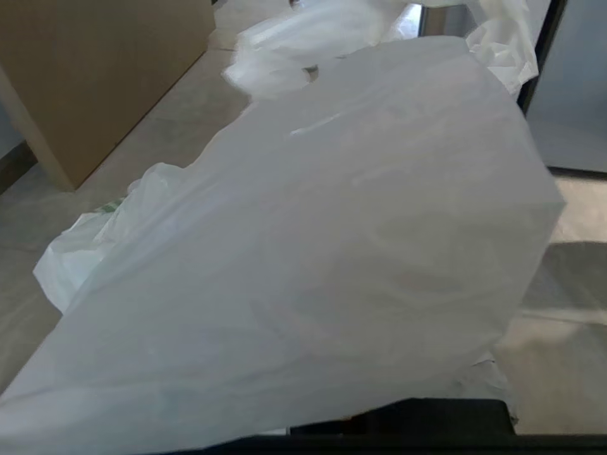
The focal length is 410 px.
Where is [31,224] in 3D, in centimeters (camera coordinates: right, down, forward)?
(-69.3, -0.9, 111.4)

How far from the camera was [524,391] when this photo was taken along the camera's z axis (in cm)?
71.9

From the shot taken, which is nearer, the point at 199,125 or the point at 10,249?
the point at 10,249

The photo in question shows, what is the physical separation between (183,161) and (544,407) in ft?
3.678

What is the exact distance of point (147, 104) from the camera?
147.8 cm

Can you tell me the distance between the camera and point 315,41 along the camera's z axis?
0.163 m

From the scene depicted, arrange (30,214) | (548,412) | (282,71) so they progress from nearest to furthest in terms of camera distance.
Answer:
(282,71) < (548,412) < (30,214)

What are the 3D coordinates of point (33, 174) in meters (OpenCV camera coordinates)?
(-0.784, -0.156, 1.269)

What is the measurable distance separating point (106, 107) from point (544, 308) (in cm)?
130.4

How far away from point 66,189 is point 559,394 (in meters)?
1.297

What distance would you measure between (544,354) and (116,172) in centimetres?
120.7

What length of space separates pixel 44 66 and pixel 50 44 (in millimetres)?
60

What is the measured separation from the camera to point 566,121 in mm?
1045

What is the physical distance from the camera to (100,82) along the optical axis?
1246mm

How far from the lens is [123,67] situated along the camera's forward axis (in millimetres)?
1339

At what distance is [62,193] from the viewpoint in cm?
119.9

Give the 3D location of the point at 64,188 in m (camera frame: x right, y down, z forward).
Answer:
(-0.657, -0.108, 1.196)

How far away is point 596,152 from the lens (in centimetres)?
108.4

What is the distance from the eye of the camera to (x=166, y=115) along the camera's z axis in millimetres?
1481

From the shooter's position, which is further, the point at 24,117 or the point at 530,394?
the point at 24,117

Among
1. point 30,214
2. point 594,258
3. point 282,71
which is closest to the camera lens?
point 282,71

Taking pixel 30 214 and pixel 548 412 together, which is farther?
pixel 30 214

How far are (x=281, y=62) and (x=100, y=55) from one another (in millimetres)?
1282
